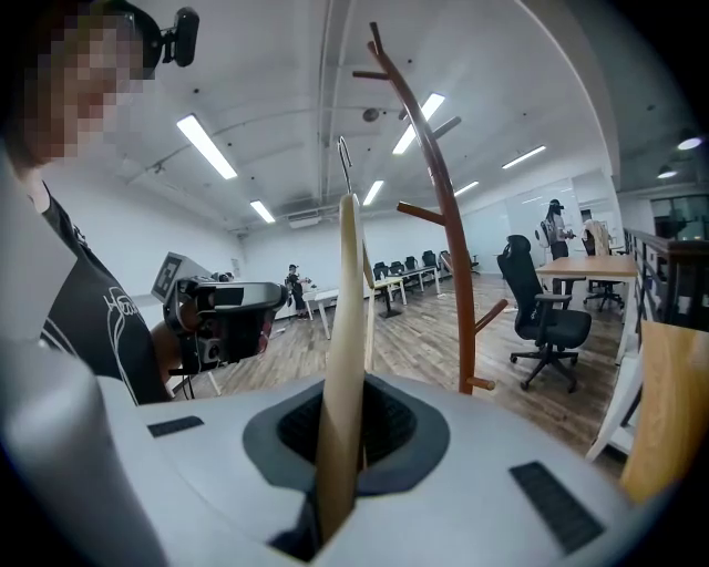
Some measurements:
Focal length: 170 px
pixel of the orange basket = orange basket not visible
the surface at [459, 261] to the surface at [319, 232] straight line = 5.13 meters
